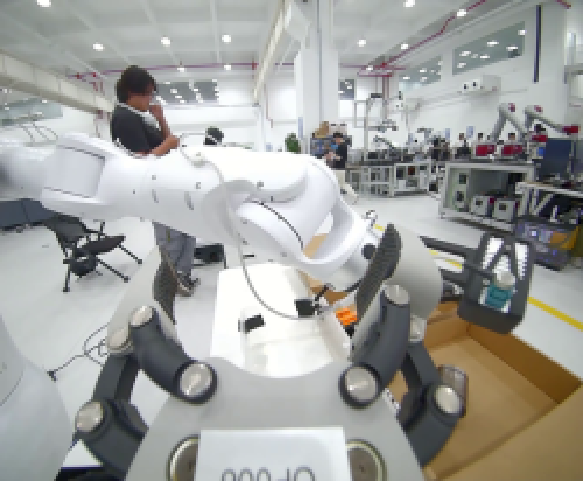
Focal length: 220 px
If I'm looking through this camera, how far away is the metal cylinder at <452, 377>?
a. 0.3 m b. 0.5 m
a
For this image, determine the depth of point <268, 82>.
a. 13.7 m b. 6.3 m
b
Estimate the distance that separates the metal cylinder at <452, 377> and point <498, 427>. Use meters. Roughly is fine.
0.1 m.
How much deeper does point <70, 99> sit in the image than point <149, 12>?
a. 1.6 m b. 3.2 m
a
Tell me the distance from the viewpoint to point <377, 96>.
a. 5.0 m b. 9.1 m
a
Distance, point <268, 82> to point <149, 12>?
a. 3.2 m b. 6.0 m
a
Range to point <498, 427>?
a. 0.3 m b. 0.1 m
a
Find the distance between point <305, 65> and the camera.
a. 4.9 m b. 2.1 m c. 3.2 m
a
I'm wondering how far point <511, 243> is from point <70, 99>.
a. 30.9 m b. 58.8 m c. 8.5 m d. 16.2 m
c
